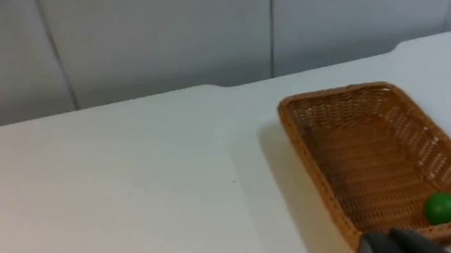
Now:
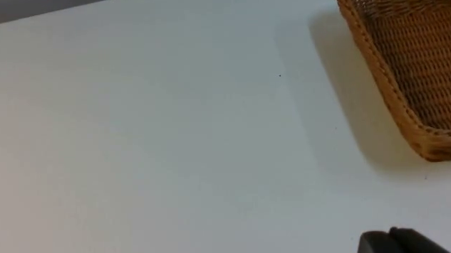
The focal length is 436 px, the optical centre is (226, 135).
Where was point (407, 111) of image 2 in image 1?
[343, 218]
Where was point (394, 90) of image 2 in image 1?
[330, 198]
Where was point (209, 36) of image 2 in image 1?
[167, 146]
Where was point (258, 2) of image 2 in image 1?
[213, 115]
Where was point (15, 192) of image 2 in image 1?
out of view
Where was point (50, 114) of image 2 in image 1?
[11, 225]
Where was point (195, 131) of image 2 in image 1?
[153, 239]
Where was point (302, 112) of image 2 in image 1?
[253, 218]
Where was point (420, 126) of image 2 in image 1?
[354, 232]
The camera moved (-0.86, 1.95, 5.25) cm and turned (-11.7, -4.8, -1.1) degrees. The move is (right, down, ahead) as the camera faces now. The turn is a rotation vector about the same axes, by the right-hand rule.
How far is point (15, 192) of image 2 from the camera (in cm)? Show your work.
Same point in image 1: out of view, so can't triangulate
Depth by eye ≈ 50.4 cm
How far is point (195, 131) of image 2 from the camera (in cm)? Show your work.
Same point in image 1: (153, 239)
Lens distortion: small
Corrected for the turn = (153, 239) rotated by (11.7, 4.8, 1.1) degrees = (191, 146)
Parallax in y = 146 − 131 = 15 px
Pixels from centre = 146 − 135 = 11 px
Depth = (focal length × move down − pixels from centre × move ahead) / parallax = (436 × 1.95 − 11 × 5.25) / 15 = (850.2 − 57.75) / 15 = 792.45 / 15 = 52.8 cm
